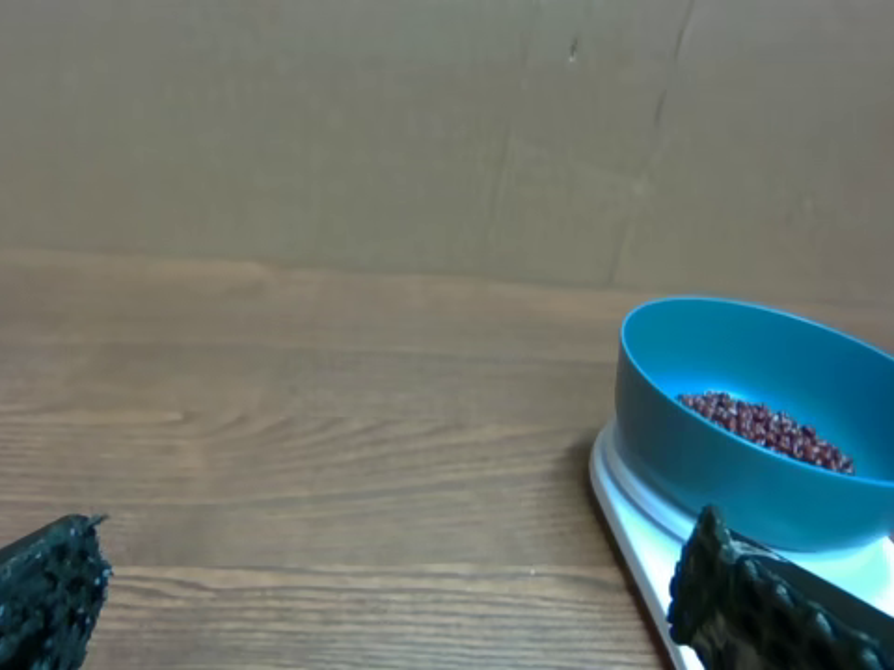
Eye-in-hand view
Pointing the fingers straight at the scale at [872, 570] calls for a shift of 23.9 cm right and 16.7 cm down.
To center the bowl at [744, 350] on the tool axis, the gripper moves 22.0 cm right and 10.6 cm down.
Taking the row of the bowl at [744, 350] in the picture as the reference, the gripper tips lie below it.
